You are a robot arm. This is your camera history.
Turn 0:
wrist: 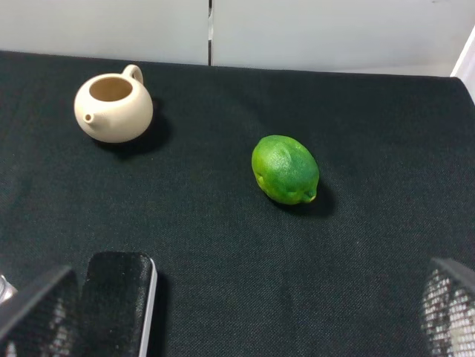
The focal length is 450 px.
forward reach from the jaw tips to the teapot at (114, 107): 379 millimetres.
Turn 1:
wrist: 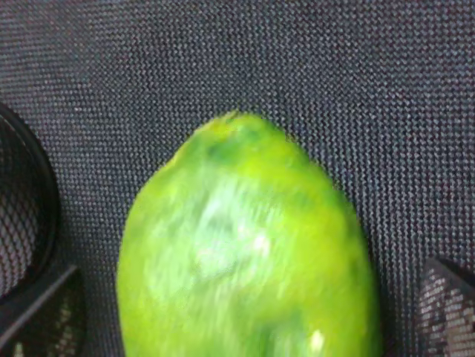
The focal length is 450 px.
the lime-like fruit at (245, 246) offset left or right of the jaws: Left 2 millimetres.
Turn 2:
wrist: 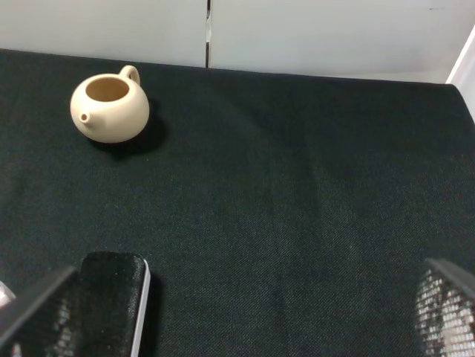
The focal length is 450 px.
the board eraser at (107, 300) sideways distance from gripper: Left 102 millimetres.
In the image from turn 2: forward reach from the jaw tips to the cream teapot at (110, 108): 379 millimetres.
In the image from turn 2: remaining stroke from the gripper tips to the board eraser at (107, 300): 203 millimetres.
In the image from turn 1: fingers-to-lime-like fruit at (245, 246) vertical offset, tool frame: Up 27 millimetres.
